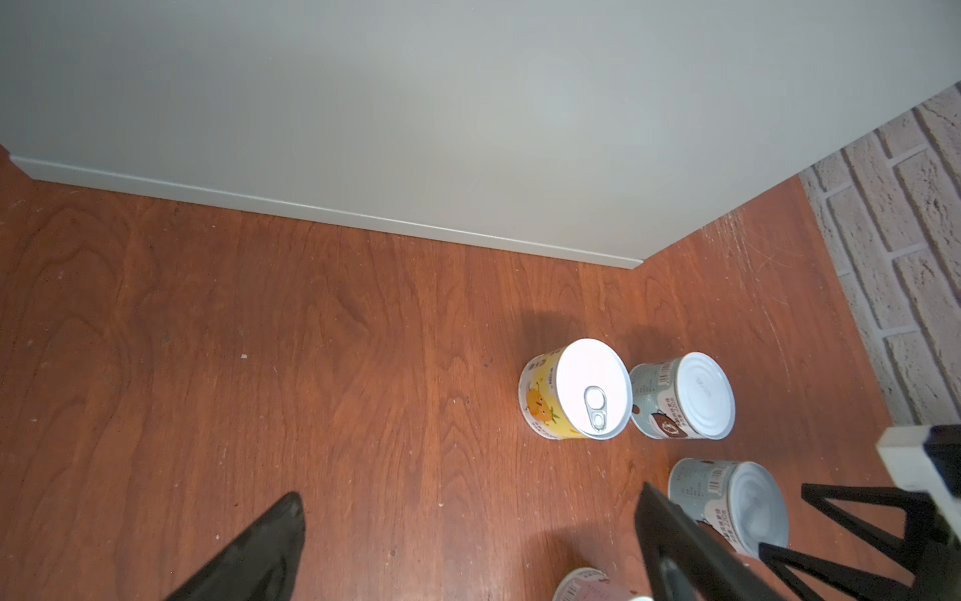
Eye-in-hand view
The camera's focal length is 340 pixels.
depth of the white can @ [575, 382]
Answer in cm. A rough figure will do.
approx. 27cm
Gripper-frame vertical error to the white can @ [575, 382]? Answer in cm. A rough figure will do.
down: 8cm
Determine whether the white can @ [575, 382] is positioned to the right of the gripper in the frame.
yes
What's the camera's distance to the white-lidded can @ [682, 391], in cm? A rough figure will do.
approx. 31cm
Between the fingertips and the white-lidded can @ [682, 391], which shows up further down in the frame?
the fingertips
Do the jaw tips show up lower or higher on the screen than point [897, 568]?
higher
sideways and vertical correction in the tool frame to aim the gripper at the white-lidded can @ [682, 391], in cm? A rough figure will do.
right: 19cm; down: 11cm
